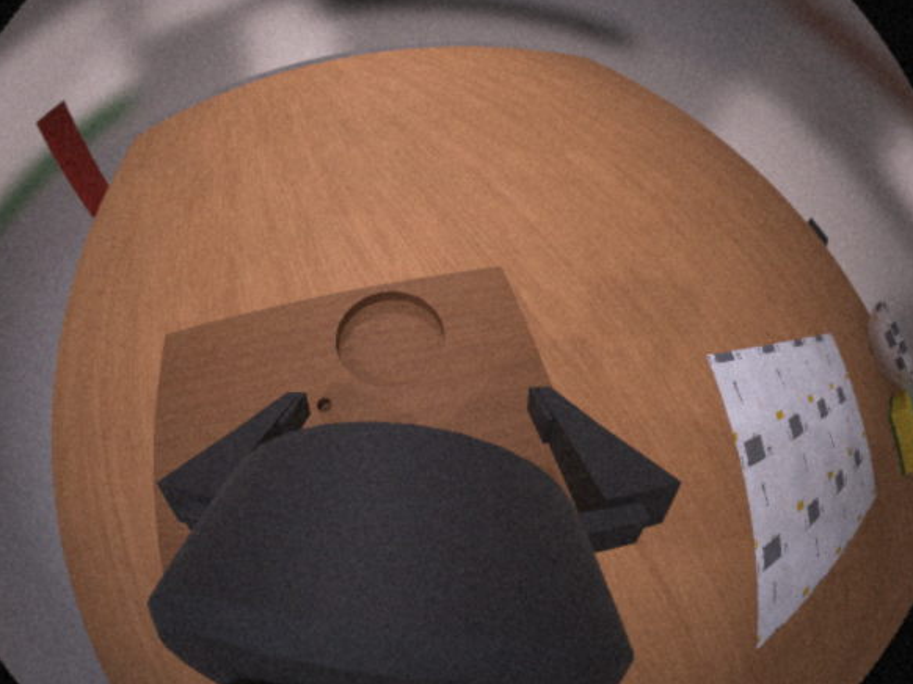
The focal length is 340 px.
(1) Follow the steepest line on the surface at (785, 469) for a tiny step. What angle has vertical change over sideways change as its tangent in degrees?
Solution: 0
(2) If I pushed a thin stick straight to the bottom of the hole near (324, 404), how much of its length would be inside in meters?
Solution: 0.007
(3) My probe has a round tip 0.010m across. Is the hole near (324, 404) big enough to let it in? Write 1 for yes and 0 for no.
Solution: 0
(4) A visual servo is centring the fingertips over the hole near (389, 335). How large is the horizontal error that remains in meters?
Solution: 0.040
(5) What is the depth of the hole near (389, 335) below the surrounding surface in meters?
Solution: 0.008
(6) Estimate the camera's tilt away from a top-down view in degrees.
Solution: 30
